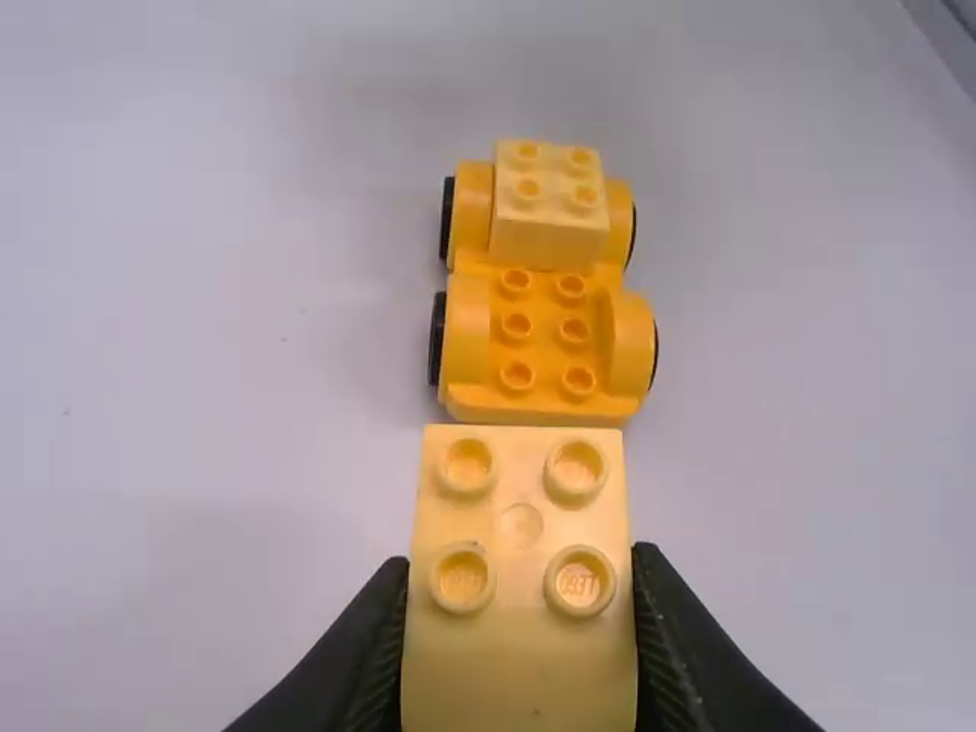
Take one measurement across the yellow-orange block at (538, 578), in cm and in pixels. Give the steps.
Actual span ≈ 3.1 cm
Endpoints: (409, 578), (630, 578)
Apparent span = 630 − 409 = 221 px
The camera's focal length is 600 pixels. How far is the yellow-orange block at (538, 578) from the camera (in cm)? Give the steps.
Distance from the camera = focal length × actual span ÷ apparent span = 600 × 3.1 ÷ 221 = 8.4 cm
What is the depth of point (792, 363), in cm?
20.1
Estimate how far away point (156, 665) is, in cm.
12.7
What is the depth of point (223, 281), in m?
0.183
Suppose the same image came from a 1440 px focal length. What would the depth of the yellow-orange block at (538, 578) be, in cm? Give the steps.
Distance from the camera = focal length × actual span ÷ apparent span = 1440 × 3.1 ÷ 221 = 20.2 cm
